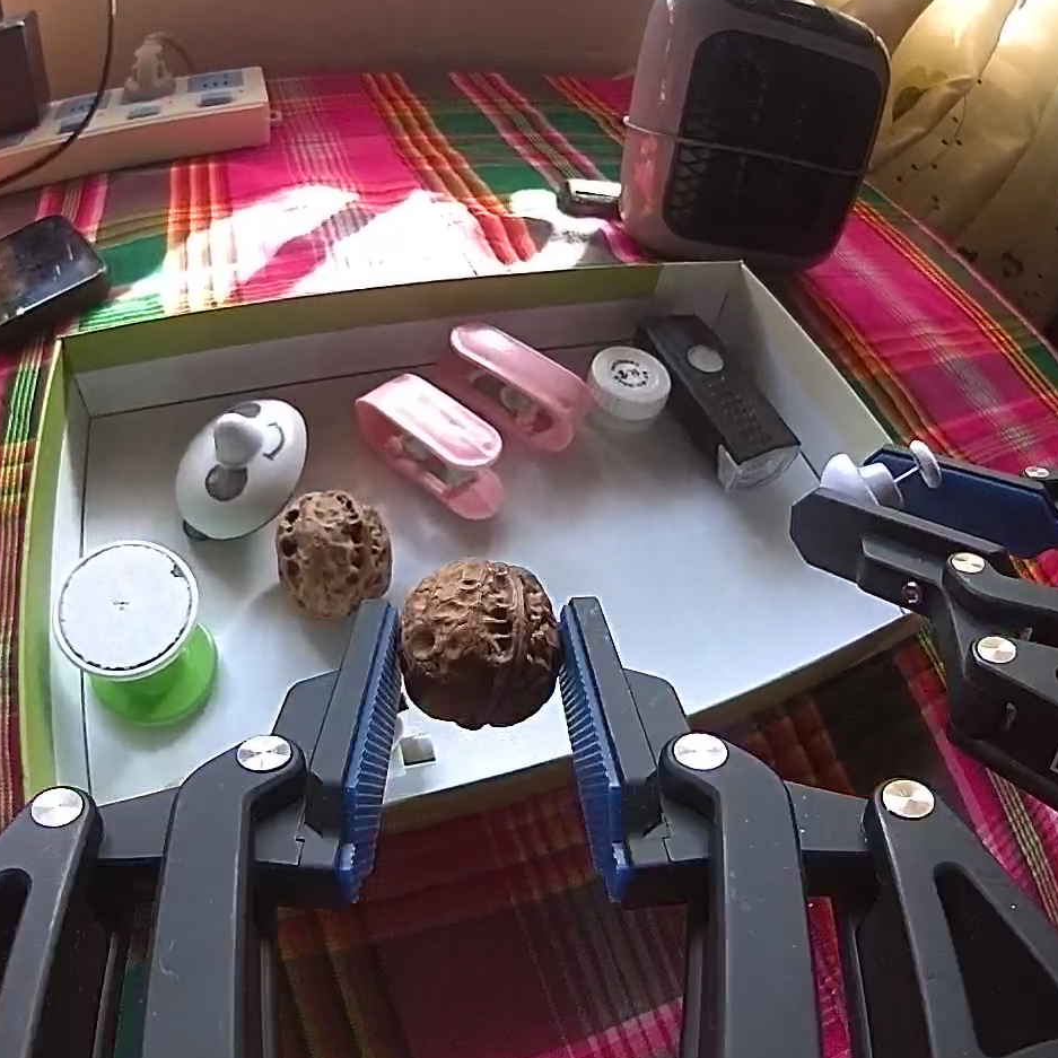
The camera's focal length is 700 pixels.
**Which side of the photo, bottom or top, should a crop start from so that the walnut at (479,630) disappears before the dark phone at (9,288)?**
bottom

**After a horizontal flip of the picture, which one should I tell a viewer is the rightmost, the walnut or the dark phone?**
the dark phone

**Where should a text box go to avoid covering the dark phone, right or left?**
right

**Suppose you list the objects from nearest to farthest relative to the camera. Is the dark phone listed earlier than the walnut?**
no

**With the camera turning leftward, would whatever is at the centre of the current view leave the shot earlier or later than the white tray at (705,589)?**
later

